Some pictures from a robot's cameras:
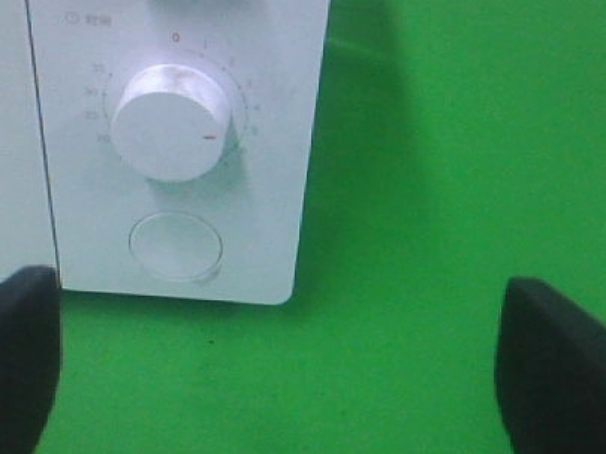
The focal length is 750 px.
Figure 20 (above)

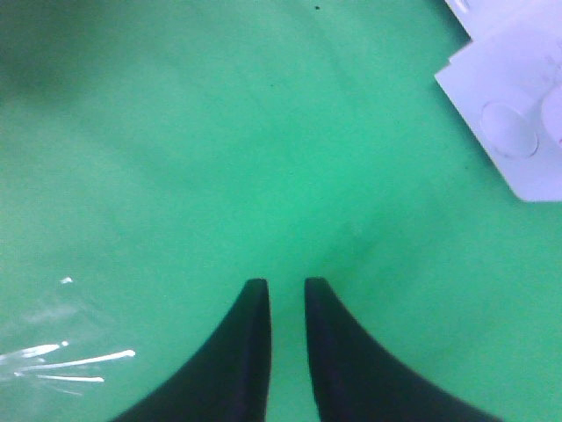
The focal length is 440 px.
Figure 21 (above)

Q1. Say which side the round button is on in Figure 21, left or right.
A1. right

